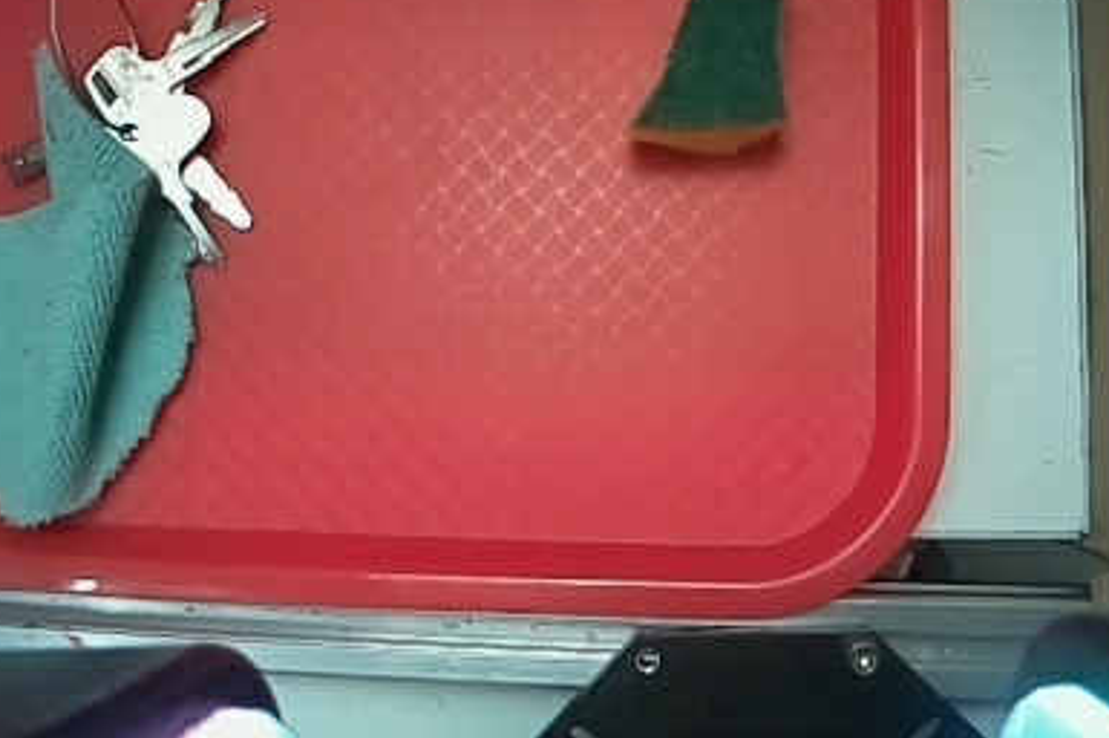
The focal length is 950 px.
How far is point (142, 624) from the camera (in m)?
0.276
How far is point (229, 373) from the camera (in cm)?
28.1
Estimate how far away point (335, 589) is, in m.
0.268
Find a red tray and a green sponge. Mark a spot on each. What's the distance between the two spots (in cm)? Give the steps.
Red tray: at (531, 361), depth ≈ 28.0 cm
Green sponge: at (715, 102), depth ≈ 25.6 cm
Offset in the image plane ≈ 8.7 cm
Depth offset = 28.0 - 25.6 = 2.4 cm
Distance = sqrt(offset in the image plane^2 + depth offset^2) = sqrt(8.7^2 + 2.4^2) = 9.0 cm
